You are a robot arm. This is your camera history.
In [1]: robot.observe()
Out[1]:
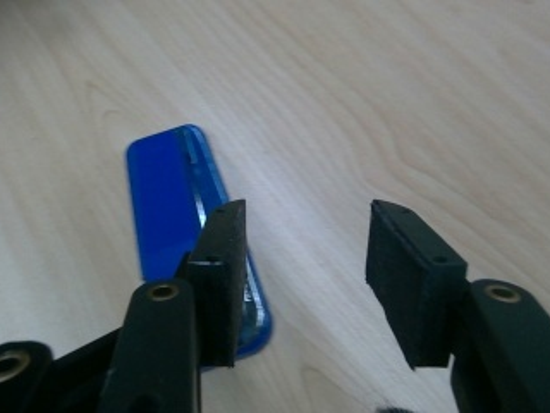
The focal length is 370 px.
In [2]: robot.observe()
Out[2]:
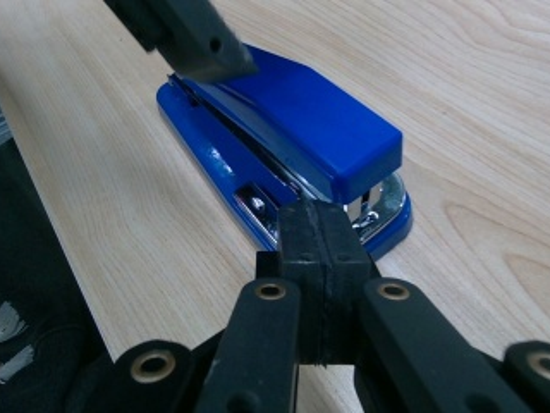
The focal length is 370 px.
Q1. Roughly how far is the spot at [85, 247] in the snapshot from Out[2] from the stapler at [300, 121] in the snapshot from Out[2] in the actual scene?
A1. 4.2in

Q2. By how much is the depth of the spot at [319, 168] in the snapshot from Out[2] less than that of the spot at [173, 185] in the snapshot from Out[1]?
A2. 4.1in

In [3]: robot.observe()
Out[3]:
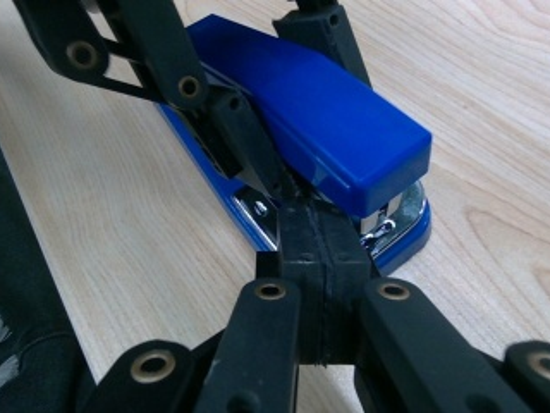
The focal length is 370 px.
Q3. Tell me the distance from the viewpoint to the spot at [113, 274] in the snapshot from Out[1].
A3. 7.9in

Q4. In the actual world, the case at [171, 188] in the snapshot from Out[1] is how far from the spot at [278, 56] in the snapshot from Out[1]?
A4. 4.8in

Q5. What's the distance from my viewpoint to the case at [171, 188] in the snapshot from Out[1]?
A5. 7.9in

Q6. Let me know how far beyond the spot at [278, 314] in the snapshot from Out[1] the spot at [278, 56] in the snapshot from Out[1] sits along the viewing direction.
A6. 2.5in

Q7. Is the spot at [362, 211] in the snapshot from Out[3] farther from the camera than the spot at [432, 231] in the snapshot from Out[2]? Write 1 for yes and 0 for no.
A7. 0

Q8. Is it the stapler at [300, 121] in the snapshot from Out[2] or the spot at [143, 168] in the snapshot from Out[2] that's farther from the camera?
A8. the spot at [143, 168] in the snapshot from Out[2]

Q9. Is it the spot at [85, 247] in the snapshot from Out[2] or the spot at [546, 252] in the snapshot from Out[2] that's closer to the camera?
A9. the spot at [546, 252] in the snapshot from Out[2]

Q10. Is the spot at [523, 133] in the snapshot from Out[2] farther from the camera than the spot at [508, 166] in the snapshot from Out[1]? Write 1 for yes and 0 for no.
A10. 0

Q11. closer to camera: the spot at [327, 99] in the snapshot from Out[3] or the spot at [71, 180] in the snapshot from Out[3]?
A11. the spot at [327, 99] in the snapshot from Out[3]

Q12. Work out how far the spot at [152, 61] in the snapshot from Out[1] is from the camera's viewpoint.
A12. 10.1in

